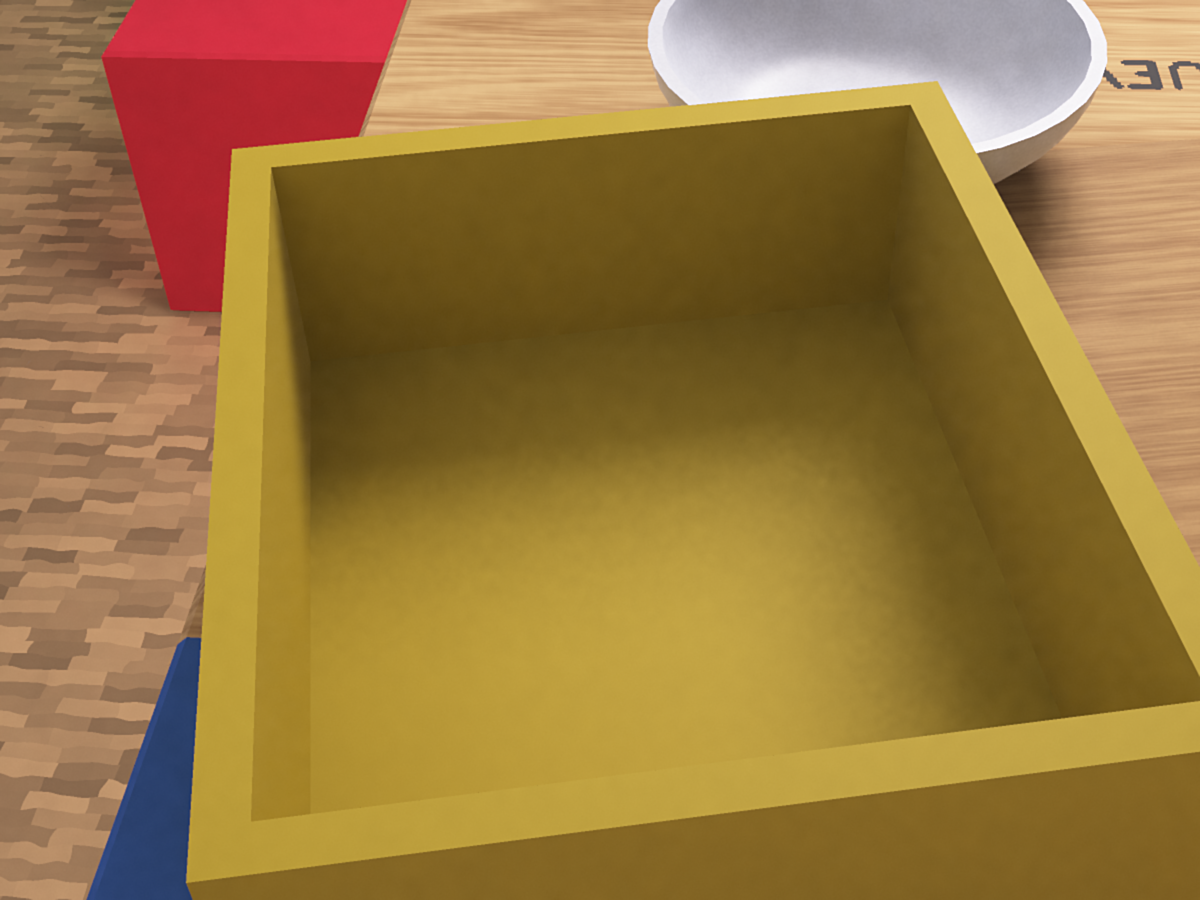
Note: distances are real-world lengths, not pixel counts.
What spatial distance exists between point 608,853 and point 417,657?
7.7 cm

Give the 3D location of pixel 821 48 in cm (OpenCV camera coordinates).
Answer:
(5.2, -9.3, 37.6)

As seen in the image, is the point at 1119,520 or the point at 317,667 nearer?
the point at 1119,520

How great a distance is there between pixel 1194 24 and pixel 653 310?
176 millimetres

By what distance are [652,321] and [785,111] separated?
0.049 meters

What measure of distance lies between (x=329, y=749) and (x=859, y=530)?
0.093 meters

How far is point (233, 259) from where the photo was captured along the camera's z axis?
25.5cm

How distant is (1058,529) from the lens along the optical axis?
0.232m

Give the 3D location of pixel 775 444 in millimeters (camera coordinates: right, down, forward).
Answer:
(31, -1, 284)

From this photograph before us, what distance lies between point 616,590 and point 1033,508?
0.066 metres

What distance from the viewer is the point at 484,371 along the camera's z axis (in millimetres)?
300

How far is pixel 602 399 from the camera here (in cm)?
29.4

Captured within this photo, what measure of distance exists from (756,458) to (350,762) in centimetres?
8.9

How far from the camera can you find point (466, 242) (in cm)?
29.0

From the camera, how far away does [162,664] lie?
132.5cm

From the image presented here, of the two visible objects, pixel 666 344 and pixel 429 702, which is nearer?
pixel 429 702

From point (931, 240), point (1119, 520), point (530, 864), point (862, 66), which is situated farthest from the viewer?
point (862, 66)

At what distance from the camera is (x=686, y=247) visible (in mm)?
297

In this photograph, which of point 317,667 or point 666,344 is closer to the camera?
point 317,667

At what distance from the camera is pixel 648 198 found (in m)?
0.289

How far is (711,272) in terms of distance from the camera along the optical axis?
30.2cm

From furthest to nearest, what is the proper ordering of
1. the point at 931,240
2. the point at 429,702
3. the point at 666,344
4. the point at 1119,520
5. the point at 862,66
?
the point at 862,66
the point at 666,344
the point at 931,240
the point at 429,702
the point at 1119,520

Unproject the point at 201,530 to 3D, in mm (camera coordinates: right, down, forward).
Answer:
(-354, 72, 1434)
